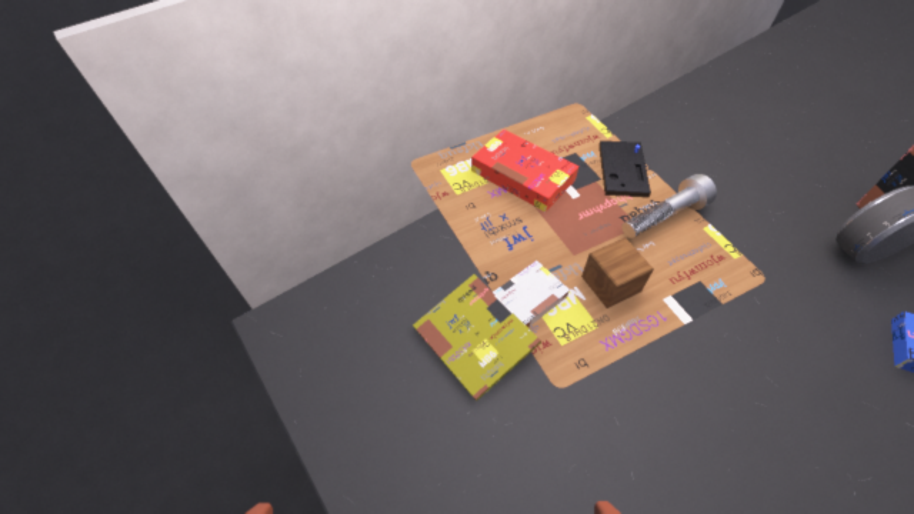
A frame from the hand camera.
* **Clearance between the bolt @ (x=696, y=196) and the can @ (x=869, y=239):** 12.0 cm
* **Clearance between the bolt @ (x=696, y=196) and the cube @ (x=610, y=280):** 2.9 cm
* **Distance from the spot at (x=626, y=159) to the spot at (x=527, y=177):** 13.8 cm
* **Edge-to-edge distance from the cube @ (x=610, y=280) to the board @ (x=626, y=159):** 9.8 cm
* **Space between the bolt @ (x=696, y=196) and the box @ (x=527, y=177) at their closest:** 8.2 cm
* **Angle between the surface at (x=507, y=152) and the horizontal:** 0°
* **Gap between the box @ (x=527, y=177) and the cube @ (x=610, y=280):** 9.3 cm
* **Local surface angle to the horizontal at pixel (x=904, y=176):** 90°
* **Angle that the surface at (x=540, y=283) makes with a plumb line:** 90°
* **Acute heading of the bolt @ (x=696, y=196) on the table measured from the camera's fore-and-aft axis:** 60°
